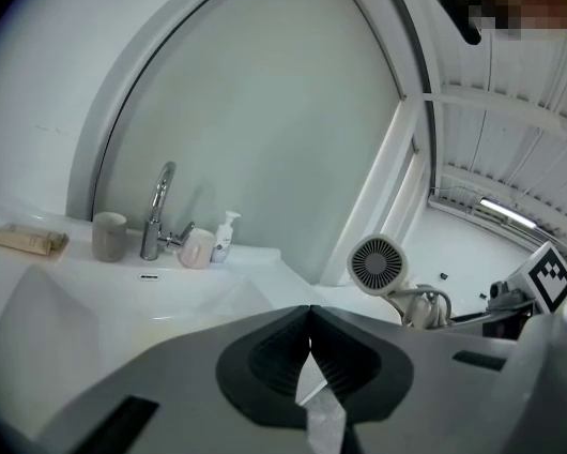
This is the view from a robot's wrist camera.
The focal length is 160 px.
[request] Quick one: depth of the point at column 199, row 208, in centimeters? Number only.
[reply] 60.3
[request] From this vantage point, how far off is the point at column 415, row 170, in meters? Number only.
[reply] 2.012
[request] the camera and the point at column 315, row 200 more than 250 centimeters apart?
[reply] nope
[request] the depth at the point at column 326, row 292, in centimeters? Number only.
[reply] 120.8
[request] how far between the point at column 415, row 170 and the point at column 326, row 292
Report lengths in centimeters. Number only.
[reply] 242.0
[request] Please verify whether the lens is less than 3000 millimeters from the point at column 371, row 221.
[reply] yep
